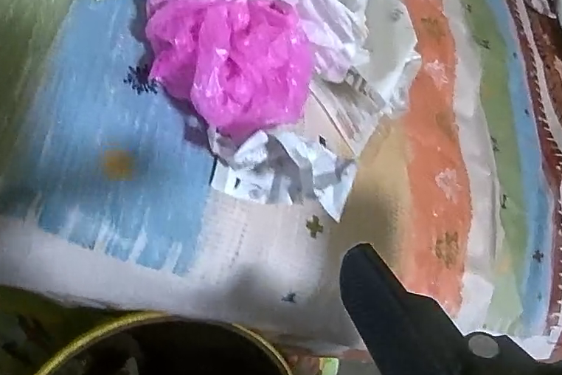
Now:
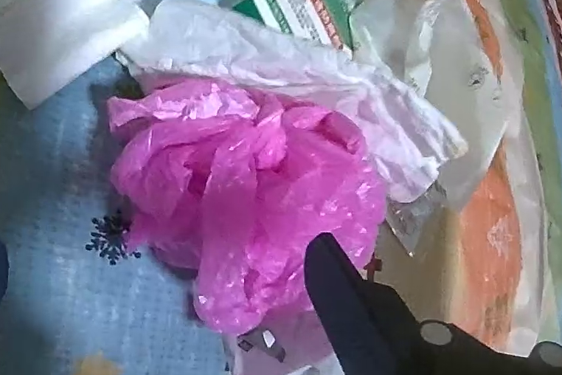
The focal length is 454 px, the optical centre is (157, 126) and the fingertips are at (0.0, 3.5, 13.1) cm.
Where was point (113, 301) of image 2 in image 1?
[137, 116]
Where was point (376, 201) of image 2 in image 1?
[303, 50]
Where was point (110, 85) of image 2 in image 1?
out of view
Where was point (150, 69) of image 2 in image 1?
out of view
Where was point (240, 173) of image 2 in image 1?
[221, 21]
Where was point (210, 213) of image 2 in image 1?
[203, 44]
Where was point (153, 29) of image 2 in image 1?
out of view
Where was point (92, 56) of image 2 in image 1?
out of view
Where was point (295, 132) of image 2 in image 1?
[255, 8]
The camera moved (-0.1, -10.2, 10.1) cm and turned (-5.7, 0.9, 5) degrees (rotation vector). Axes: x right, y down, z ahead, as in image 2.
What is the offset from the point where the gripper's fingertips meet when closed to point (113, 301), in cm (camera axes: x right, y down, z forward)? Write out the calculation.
Match in image 1: (137, 116)
Lens distortion: small
Corrected for the turn = (137, 116) rotated by (5.7, -0.9, -5) degrees = (127, 73)
Parallax in y = 73 - 301 = -228 px
Pixels from centre = 73 - 126 = -53 px
Depth = (focal length * move down - pixels from centre * move ahead) / parallax = (454 * (-10.2) - (-53) * 10.1) / (-228) = (-4630.8 - (-535.3)) / (-228) = -4095.5 / (-228) = 18.0 cm
Right of the camera: about -1.8 cm
Down from the camera: about 7.4 cm
Offset = (right, down, depth) - fingertips = (-1.8, 7.4, 18.0) - (0.0, 3.5, 13.1) = (-1.8, 3.9, 4.9) cm
Between the fingers? no
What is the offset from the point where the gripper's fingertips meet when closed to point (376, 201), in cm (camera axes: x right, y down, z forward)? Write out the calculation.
Match in image 1: (303, 50)
Lens distortion: too large to triangulate
Depth by eye: about 14.5 cm
Right of the camera: about 7.7 cm
Down from the camera: about 2.7 cm
Offset = (right, down, depth) - fingertips = (7.7, 2.7, 14.5) - (0.0, 3.5, 13.1) = (7.7, -0.8, 1.4) cm
Between the fingers? no
